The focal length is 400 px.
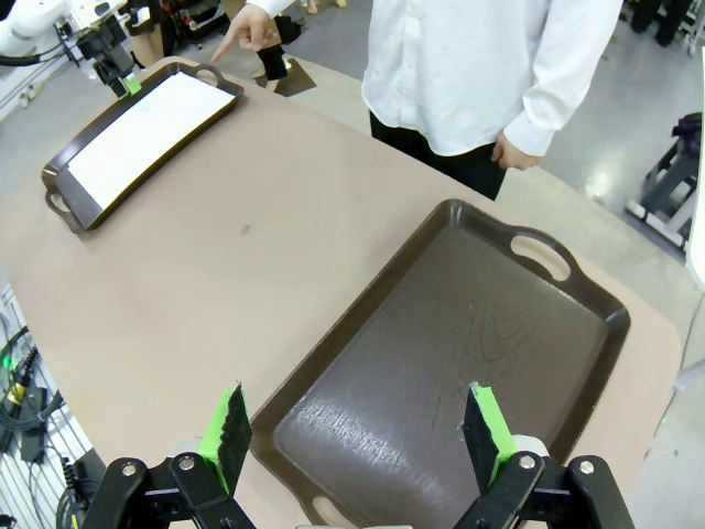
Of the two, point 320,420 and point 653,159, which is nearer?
point 320,420

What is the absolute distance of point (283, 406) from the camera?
1.311 ft

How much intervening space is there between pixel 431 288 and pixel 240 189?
0.33 meters

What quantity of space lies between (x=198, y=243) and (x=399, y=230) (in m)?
0.28

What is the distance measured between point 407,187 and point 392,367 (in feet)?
0.80

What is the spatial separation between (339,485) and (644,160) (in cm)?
185.3

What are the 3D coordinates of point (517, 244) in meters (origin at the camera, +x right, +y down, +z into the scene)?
(0.205, -0.040, 0.451)

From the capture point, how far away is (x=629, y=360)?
14.17 inches

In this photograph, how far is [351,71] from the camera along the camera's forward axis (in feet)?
6.11

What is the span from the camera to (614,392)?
13.81 inches

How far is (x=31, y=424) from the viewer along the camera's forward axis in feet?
1.56

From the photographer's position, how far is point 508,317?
416 millimetres

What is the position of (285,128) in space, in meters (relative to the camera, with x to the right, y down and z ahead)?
(-0.100, -0.247, 0.633)

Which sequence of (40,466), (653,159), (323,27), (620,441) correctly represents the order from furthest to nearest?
(323,27) > (653,159) > (40,466) > (620,441)

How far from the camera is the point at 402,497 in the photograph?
0.36 metres

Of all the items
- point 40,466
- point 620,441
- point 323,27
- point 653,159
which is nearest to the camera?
point 620,441

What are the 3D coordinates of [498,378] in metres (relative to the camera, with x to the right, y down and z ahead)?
(0.159, 0.106, 0.390)

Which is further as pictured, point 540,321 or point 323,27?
point 323,27

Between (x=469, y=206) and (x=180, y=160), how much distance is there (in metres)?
0.48

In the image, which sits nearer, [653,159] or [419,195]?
[419,195]

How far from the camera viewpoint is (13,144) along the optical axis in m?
2.15

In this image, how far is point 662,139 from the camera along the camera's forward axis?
1.44 metres

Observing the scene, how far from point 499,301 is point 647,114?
1963 millimetres
